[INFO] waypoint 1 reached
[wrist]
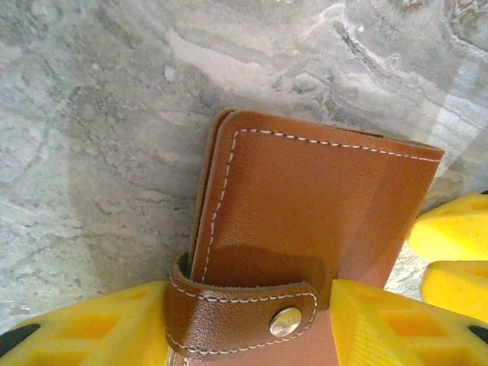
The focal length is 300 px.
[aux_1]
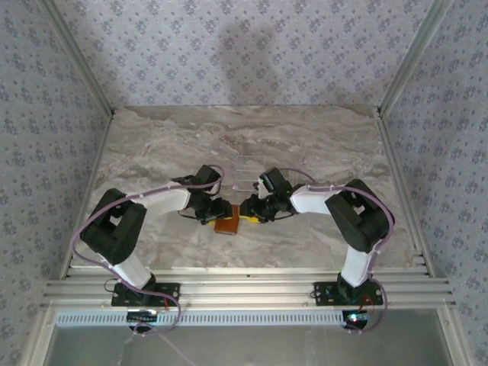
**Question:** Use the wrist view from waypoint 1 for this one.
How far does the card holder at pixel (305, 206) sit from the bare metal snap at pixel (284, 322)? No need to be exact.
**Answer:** 3 cm.

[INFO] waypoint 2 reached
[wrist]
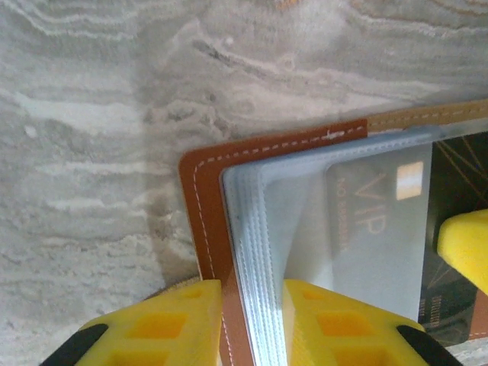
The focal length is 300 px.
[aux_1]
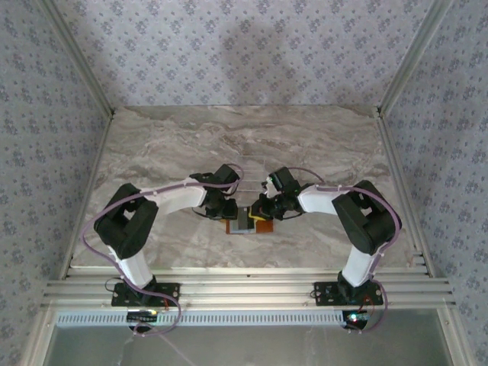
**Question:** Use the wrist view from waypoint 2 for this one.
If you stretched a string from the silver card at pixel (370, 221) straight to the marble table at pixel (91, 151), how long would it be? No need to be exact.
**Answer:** 8 cm.

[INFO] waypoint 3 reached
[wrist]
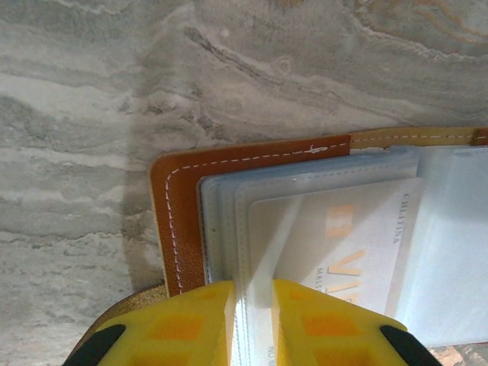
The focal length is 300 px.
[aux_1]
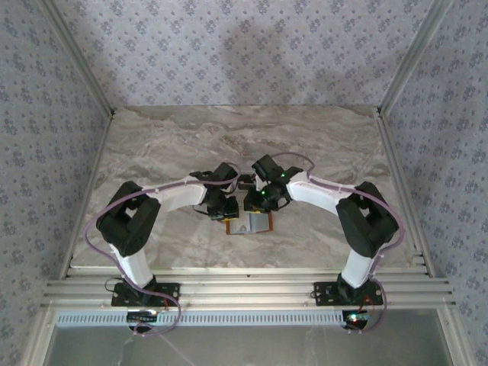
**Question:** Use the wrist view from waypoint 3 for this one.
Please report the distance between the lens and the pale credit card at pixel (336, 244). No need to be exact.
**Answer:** 9 cm.

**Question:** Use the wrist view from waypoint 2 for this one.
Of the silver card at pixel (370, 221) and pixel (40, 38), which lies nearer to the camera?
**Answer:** Pixel (40, 38).

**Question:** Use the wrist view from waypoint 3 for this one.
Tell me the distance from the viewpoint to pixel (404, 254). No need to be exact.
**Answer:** 10 cm.

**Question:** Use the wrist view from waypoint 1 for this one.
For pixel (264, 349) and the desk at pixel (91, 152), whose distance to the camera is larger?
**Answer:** Pixel (264, 349).

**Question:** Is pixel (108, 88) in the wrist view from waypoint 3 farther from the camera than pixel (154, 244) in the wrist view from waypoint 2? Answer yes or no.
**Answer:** No.

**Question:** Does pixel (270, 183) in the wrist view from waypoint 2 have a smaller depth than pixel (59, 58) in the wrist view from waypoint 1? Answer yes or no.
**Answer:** No.

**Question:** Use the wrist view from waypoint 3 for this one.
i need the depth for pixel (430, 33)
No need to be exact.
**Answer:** 9 cm.

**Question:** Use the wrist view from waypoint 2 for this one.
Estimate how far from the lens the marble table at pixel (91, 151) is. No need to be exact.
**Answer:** 8 cm.

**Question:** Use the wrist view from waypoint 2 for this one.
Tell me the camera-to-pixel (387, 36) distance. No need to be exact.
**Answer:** 9 cm.

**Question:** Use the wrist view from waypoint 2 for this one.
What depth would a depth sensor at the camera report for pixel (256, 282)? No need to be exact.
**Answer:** 9 cm.

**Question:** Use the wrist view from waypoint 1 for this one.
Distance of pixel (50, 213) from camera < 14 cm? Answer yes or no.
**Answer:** Yes.

